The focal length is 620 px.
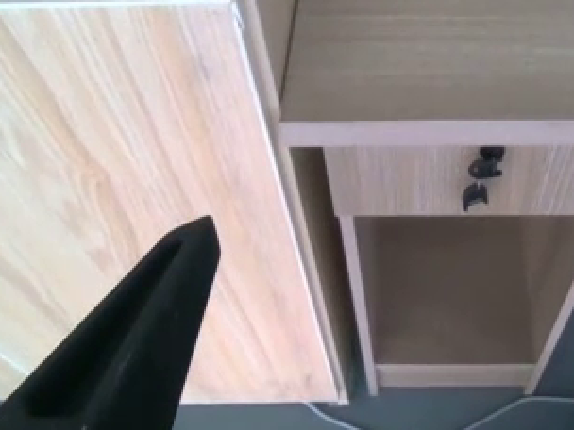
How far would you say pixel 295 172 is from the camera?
57.7 centimetres

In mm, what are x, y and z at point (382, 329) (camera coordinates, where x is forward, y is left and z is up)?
(1022, -158, -191)

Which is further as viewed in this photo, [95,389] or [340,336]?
[340,336]

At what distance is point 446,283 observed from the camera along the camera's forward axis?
1.036 m

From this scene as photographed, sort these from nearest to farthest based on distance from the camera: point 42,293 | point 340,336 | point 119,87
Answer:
point 119,87
point 42,293
point 340,336

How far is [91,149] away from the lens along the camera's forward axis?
55.8 cm

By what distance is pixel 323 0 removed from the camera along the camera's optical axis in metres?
0.597

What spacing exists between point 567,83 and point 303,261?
32.4cm

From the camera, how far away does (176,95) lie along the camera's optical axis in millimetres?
500

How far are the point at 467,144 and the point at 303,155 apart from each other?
0.156 meters

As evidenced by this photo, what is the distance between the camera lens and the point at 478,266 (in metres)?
1.038

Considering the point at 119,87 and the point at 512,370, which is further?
the point at 512,370

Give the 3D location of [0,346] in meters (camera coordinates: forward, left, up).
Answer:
(0.901, 0.374, -0.178)

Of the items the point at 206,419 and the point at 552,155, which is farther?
the point at 206,419

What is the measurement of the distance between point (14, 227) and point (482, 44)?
0.475 metres

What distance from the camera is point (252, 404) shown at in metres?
1.118

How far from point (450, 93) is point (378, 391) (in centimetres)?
71.1

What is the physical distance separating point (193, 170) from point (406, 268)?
0.582 metres

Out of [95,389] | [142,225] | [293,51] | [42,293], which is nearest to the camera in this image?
[95,389]

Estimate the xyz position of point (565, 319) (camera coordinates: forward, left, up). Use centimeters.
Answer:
(79.1, -37.4, -14.1)

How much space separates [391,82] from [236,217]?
0.199 metres

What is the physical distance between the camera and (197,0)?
0.431 meters

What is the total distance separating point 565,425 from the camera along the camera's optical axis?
99.0 cm
